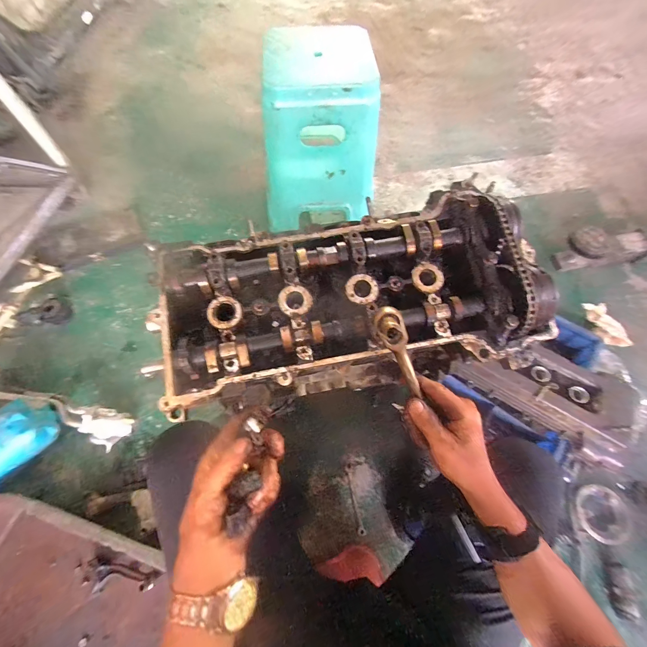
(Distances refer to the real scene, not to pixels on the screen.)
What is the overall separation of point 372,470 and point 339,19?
244.6cm

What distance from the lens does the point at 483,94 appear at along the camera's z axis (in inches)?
62.20

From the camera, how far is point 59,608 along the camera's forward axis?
2.186ft

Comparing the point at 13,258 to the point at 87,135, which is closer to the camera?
the point at 13,258

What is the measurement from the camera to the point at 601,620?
29.5 centimetres

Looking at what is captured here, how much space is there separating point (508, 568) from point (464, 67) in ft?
6.964

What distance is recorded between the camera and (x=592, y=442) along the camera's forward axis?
65.3cm

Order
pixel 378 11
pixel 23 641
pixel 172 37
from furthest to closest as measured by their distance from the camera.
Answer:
pixel 378 11, pixel 172 37, pixel 23 641

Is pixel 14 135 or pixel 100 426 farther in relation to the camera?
pixel 14 135

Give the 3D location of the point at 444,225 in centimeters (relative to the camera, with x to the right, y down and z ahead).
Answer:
(16.3, -13.3, 40.0)

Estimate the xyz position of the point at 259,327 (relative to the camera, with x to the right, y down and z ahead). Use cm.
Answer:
(-8.2, 0.5, 37.5)

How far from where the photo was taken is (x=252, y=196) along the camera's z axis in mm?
1203

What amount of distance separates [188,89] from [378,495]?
1.812 meters

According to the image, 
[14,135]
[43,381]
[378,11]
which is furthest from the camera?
[378,11]

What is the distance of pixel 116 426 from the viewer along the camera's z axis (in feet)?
2.486

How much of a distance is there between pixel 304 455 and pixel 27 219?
1.113 metres

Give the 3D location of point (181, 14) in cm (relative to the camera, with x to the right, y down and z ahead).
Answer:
(-67.6, -147.0, 141.0)

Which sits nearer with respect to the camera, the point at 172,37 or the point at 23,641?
the point at 23,641

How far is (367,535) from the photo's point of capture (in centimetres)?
70.9

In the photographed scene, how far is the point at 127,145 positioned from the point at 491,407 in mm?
1695

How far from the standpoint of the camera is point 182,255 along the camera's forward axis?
0.383m

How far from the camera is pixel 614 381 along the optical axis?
69.7cm

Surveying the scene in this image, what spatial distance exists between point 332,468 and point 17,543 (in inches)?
29.62
